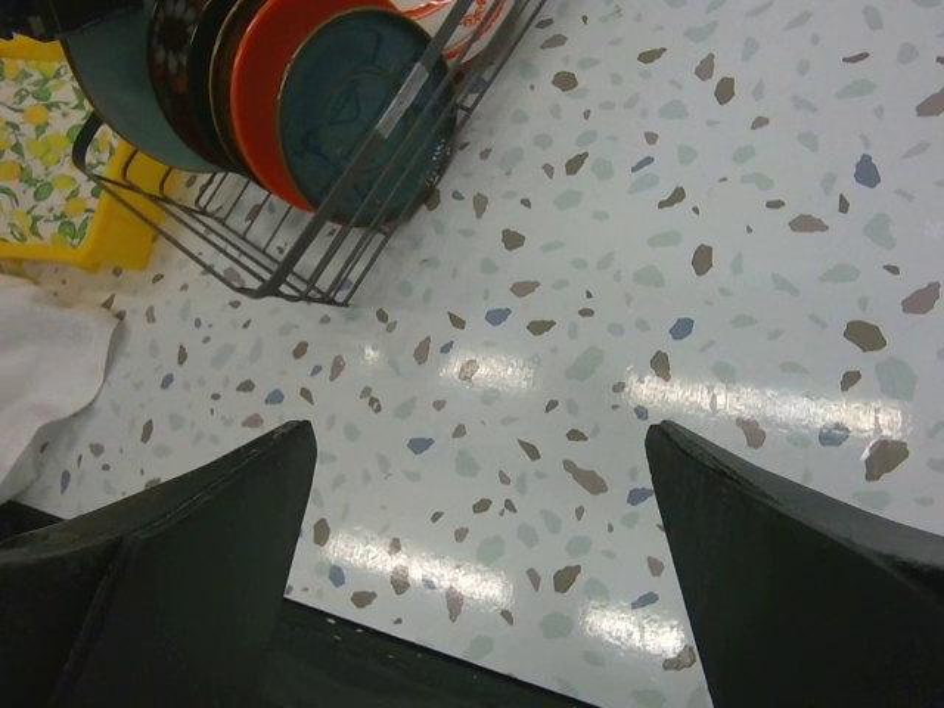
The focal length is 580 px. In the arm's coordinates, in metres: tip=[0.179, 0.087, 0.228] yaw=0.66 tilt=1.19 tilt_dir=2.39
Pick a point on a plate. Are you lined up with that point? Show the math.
Plate: at (345, 74)
Where the gripper would land if lowered straight down: (622, 488)
Gap right in the image ≈ -0.136 m
Gap up in the image ≈ 0.252 m
Image right, in the arm's axes = (cos(yaw), sin(yaw)) = (cos(0.66), sin(0.66)) = (0.790, 0.613)
Image up, in the arm's axes = (-sin(yaw), cos(yaw)) = (-0.613, 0.790)
Move = gap right * image right + gap up * image up = -0.136 * (0.790, 0.613) + 0.252 * (-0.613, 0.790) = (-0.262, 0.116) m
Target = tip + move = (0.179, 0.087) + (-0.262, 0.116) = (-0.083, 0.203) m
Distance to move = sqrt((-0.262)^2 + 0.116^2) = 0.287 m
Lined up (within 0.02 m)? 0.287 >= 0.02, so no
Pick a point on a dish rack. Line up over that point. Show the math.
Dish rack: at (267, 250)
Where the gripper would land if lowered straight down: (622, 488)
Gap right in the image ≈ -0.283 m
Gap up in the image ≈ 0.207 m
Image right, in the arm's axes = (cos(yaw), sin(yaw)) = (cos(0.66), sin(0.66)) = (0.790, 0.613)
Image up, in the arm's axes = (-sin(yaw), cos(yaw)) = (-0.613, 0.790)
Move = gap right * image right + gap up * image up = -0.283 * (0.790, 0.613) + 0.207 * (-0.613, 0.790) = (-0.350, -0.010) m
Target = tip + move = (0.179, 0.087) + (-0.350, -0.010) = (-0.171, 0.077) m
Distance to move = sqrt((-0.350)^2 + (-0.010)^2) = 0.350 m
Already lined up (within 0.02 m)? 0.350 >= 0.02, so no
